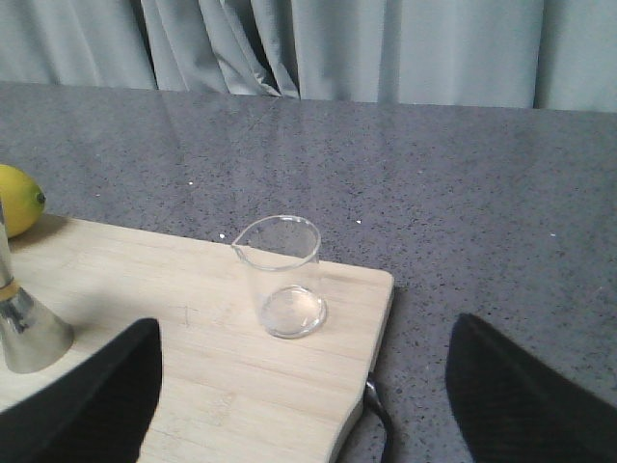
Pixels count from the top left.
When the point at (369, 267) and the point at (134, 344) are compared by distance to the camera, the closer is the point at (134, 344).
Ranking the point at (281, 428) and the point at (451, 177) by depth, the farther comes out as the point at (451, 177).
Of the point at (554, 185) and the point at (66, 137), nearest the camera position is the point at (554, 185).
Seen from the camera, the point at (288, 160) lies at a depth of 51.3 cm.
Between the point at (288, 160) and the point at (451, 177), the distance is 17.1 cm.
Taking depth into account, the point at (66, 137) and the point at (134, 344) are 59.5 cm apart.
The distance of the point at (369, 267) from the point at (554, 185) is about 20.0 cm.
